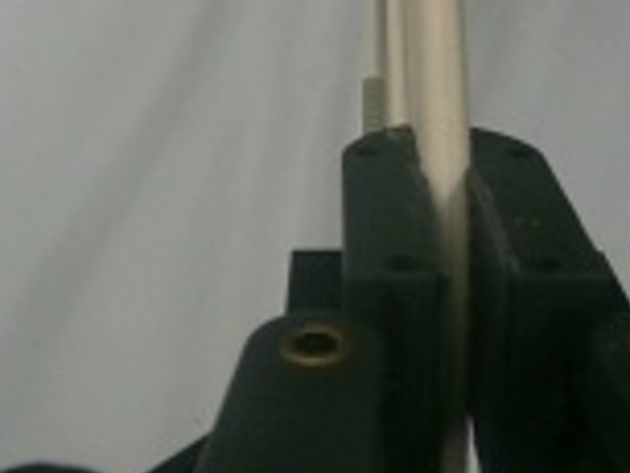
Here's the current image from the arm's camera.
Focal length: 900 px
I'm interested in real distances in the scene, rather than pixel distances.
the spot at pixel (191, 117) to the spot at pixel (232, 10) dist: 0.042m
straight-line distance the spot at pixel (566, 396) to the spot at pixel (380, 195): 0.028m
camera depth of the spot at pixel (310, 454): 0.062m
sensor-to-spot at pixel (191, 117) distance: 0.262m
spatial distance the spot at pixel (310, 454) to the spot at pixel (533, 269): 0.029m
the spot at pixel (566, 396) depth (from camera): 0.080m
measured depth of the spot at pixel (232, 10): 0.279m
